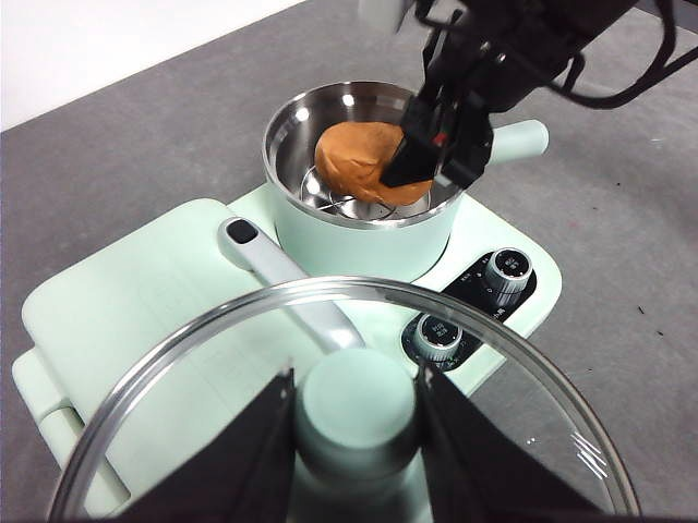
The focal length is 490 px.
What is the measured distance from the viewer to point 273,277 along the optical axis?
319mm

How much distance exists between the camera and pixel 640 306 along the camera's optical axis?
458mm

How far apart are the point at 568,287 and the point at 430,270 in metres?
0.153

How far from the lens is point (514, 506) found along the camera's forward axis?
0.067 meters

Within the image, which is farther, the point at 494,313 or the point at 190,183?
the point at 190,183

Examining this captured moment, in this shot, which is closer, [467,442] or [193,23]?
[467,442]

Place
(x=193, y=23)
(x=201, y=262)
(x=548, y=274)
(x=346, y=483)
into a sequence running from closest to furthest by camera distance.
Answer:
(x=346, y=483)
(x=201, y=262)
(x=548, y=274)
(x=193, y=23)

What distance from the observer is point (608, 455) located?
5.56 inches

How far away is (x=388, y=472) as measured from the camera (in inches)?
4.02

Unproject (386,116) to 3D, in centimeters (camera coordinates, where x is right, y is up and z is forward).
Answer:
(2.4, 12.2, 41.3)

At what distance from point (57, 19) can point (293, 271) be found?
0.449 m

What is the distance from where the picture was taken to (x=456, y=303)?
7.20 inches

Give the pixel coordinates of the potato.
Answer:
(365, 160)

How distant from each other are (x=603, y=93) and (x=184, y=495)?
2.351 feet

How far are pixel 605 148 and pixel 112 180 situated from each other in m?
0.556

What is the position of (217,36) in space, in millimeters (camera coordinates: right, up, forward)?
(-195, 316, 696)

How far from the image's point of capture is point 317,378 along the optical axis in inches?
4.34

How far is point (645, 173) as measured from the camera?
0.562 metres
